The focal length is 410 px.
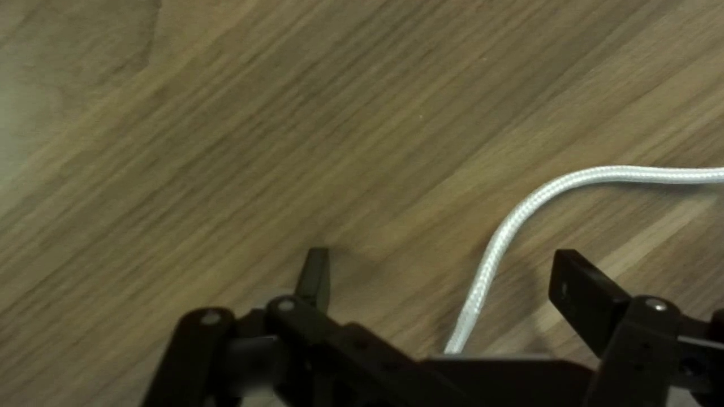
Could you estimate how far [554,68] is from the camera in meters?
0.158

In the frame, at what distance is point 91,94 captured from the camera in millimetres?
133

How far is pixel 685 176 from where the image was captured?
0.573ft

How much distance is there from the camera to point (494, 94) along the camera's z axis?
15.6cm

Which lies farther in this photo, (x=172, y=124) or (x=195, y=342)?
(x=172, y=124)

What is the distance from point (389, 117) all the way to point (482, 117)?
0.036 m

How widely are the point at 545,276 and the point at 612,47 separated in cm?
9.5

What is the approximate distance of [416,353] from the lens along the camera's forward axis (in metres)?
0.175

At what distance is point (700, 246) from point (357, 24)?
18.2 centimetres

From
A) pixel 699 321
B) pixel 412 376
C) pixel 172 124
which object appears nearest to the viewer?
pixel 412 376

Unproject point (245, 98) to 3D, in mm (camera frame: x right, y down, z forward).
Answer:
(-41, -37, 141)

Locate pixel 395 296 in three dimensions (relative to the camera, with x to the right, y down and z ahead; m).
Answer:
(0.013, 0.037, 0.168)

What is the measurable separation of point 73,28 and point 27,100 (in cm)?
2.7

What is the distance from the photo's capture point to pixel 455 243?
16.7cm

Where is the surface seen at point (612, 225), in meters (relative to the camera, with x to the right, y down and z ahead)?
(0.107, 0.008, 0.179)

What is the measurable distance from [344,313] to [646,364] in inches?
4.09

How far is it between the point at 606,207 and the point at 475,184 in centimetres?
6.1

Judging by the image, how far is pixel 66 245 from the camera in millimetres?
142

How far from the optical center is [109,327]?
5.91 inches

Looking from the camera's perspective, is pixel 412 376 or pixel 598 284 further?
pixel 598 284

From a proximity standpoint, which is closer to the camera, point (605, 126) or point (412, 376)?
point (412, 376)

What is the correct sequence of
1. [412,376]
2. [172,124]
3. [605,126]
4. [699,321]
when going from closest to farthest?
[412,376] < [699,321] < [172,124] < [605,126]

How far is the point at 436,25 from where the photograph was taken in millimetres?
147
